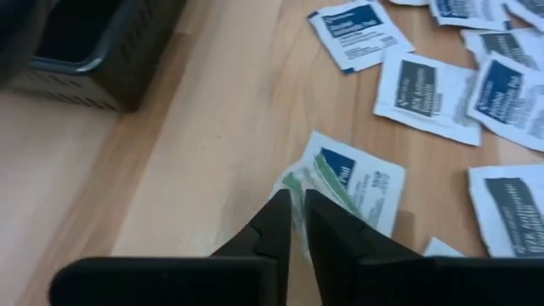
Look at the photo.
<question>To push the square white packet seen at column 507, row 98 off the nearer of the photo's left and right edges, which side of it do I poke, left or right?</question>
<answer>left</answer>
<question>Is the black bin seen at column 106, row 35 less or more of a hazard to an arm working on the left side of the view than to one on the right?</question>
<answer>more</answer>
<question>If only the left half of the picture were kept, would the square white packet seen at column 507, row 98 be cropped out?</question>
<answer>yes</answer>
